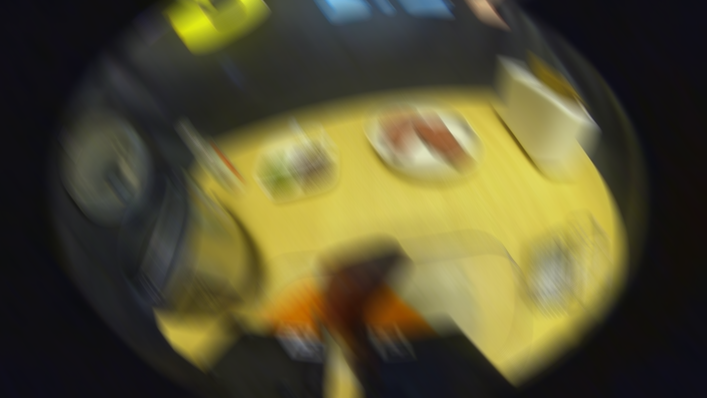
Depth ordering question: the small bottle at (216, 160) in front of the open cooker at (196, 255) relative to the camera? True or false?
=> False
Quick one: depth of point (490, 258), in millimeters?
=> 200 mm
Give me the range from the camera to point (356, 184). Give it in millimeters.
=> 341 mm
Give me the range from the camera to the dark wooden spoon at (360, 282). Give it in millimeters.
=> 66 mm
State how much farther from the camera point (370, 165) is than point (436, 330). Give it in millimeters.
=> 296 mm
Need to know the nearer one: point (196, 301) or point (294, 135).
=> Point (196, 301)
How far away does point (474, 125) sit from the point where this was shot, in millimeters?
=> 367 mm
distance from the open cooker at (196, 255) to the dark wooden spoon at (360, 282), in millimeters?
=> 214 mm
